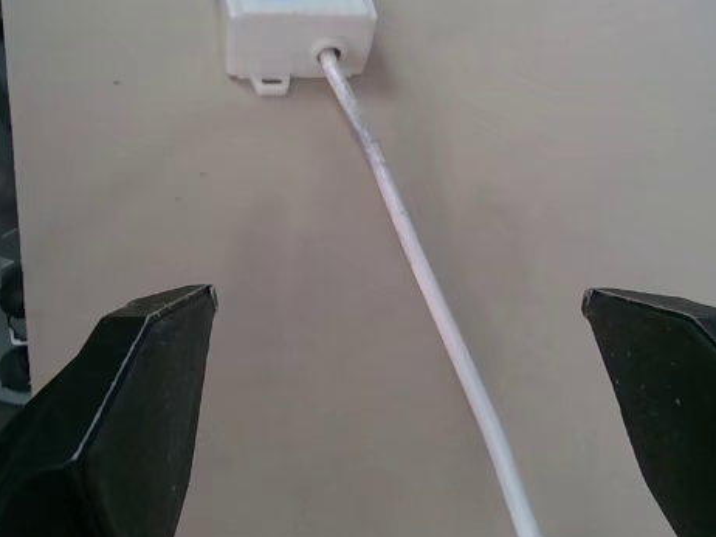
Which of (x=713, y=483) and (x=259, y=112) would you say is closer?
(x=713, y=483)

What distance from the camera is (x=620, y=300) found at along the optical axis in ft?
0.30

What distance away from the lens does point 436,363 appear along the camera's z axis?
19.8cm

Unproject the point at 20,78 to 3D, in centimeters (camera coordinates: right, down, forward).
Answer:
(-12.9, -7.3, 22.8)

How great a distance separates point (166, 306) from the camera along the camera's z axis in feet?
0.26

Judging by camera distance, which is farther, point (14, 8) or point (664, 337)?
point (14, 8)

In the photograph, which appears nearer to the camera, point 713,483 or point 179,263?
point 713,483

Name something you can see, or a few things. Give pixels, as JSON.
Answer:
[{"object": "cord", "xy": [430, 292]}]

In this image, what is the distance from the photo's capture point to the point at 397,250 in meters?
0.23

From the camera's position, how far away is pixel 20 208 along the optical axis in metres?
0.20

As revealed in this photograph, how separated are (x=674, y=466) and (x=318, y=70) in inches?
8.00

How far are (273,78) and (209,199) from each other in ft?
0.19

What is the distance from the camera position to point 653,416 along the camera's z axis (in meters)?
0.09

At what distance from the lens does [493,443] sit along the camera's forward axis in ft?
0.57

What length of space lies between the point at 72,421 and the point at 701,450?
0.235 feet

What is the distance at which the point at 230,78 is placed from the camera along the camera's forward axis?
25.2cm

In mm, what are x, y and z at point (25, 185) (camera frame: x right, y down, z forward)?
(-115, -29, 208)

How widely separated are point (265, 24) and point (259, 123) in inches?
1.56
